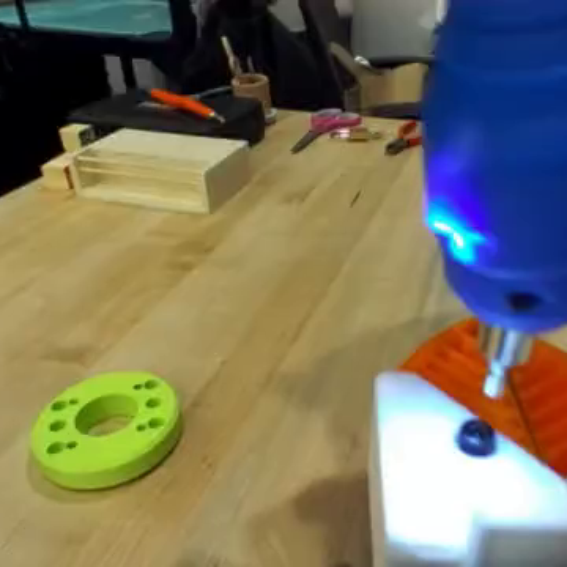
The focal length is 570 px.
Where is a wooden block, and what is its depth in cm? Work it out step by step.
Position in the image: (172, 172)
Edge pixels: (73, 161), (247, 180)
Size in the image = √((247 − 73)² + (180 − 161)²) = 175 px
True size ≈ 20.7 cm
Depth = focal length × true size ÷ size in the image = 570 × 20.7 ÷ 175 = 67.4 cm
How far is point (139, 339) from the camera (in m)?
0.461
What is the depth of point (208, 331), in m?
0.469
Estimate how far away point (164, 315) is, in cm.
48.9
